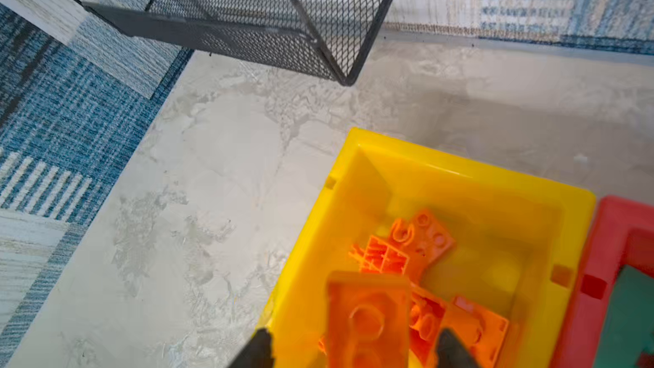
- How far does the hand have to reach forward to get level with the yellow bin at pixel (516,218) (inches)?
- 2.4in
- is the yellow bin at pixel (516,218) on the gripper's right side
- yep
